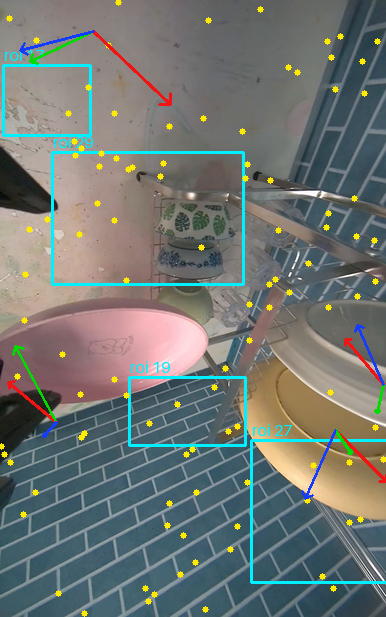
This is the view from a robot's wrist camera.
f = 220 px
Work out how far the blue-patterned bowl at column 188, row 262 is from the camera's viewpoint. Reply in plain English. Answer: Close to 13.8 inches.
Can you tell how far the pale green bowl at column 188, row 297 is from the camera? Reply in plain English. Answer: Around 16.6 inches.
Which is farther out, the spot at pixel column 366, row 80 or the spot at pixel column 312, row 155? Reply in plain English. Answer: It would be the spot at pixel column 312, row 155.
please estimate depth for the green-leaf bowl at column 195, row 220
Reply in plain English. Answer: Roughly 12.1 inches.
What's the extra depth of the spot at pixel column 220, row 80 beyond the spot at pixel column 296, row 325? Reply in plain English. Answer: 4.3 inches behind.
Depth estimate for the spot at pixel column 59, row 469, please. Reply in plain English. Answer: About 26.7 inches from the camera.
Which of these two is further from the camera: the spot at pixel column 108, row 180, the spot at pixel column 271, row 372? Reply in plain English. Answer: the spot at pixel column 108, row 180
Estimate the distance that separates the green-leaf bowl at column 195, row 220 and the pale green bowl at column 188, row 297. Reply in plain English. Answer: Approximately 6.2 inches.
